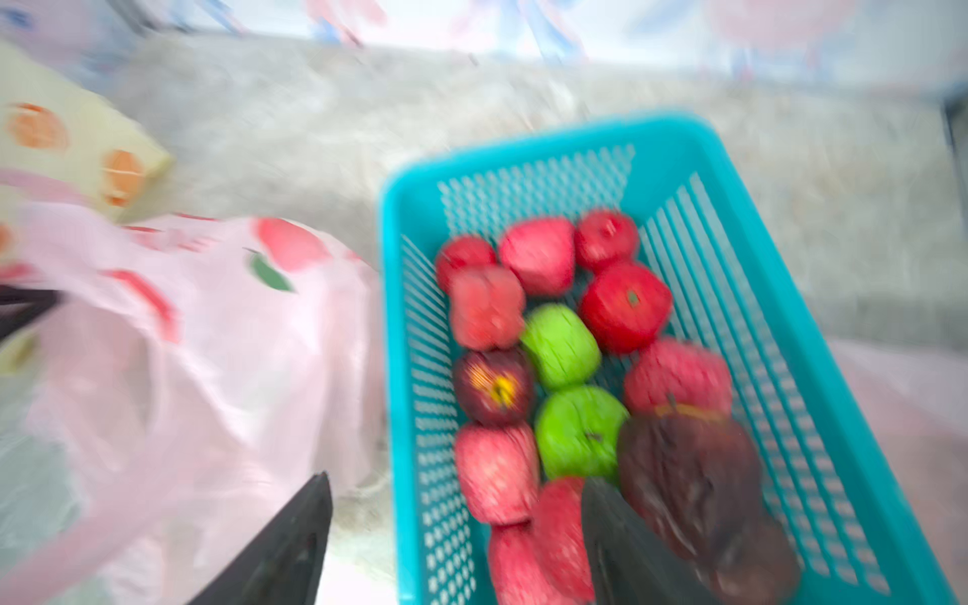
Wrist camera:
Question: Measuring sideways from the teal basket at column 653, row 167, which edge of the frame, right or left, could a ruler reach only in the longest distance?
Answer: left

Question: If someone wants the gripper to back off from the red fruit at column 626, row 301, which way, right or left, should they move it in the camera's view?
Answer: left

Question: Is the gripper's horizontal pixel coordinate smaller or larger than the red fruit at column 626, row 301's, when x is measured from the left edge of the camera image?
Answer: smaller

